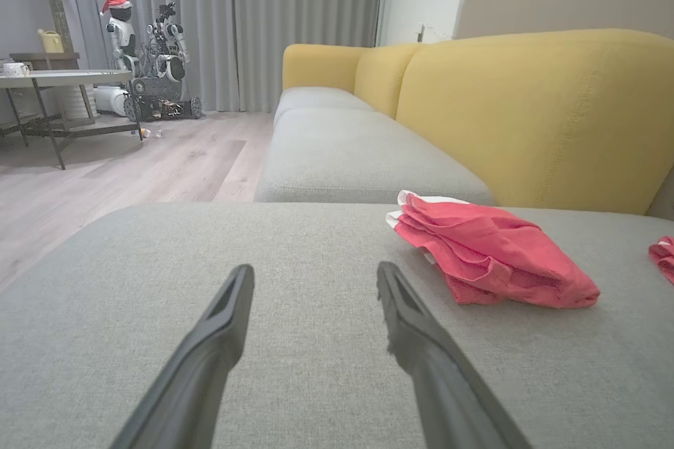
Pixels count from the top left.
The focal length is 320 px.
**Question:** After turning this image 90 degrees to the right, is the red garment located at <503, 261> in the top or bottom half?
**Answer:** bottom

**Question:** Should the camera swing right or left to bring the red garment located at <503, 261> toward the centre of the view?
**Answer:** right

